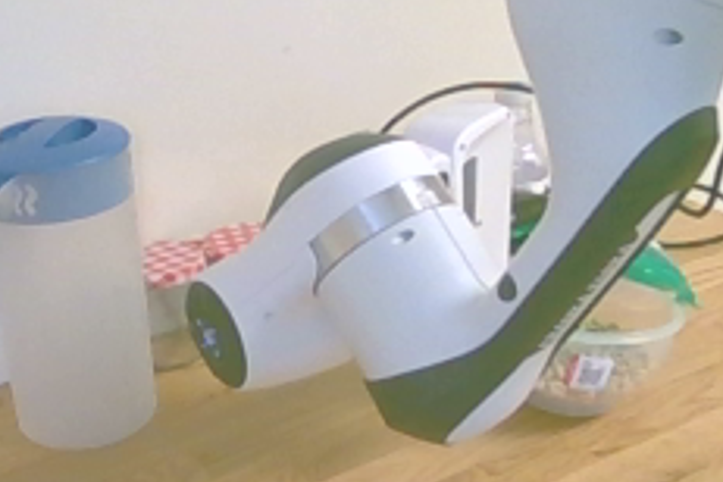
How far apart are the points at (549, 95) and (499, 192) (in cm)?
31.1
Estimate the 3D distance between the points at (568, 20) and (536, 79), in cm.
3.6
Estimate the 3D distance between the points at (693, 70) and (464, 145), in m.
0.288
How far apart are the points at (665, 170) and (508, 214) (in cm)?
34.2
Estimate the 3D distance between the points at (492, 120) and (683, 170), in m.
0.286
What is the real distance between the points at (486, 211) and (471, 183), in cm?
2.7
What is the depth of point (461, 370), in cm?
63.4
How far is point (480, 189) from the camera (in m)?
0.830
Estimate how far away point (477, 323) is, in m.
0.627
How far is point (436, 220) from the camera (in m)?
0.667
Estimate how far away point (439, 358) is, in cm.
64.1
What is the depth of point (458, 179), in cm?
79.8
